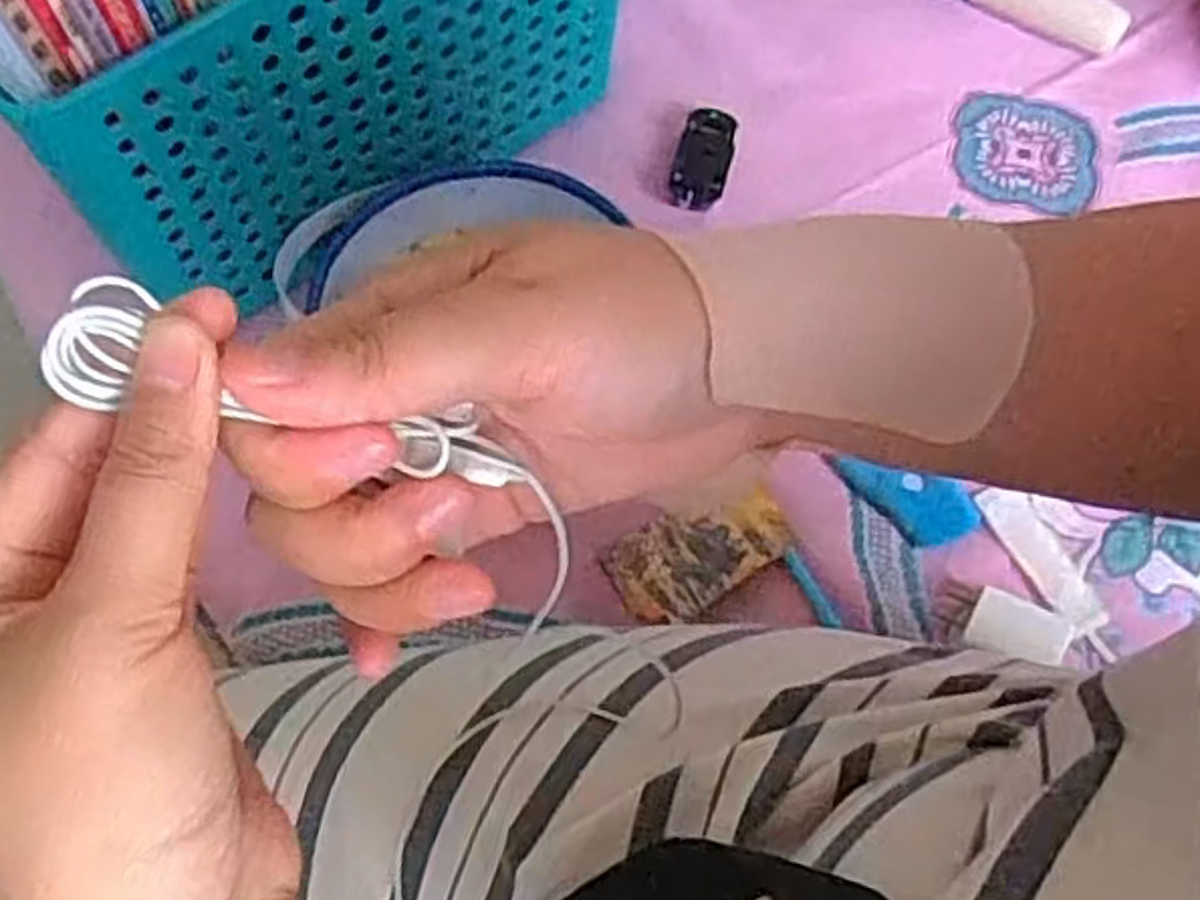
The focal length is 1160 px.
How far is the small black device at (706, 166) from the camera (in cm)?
67.8
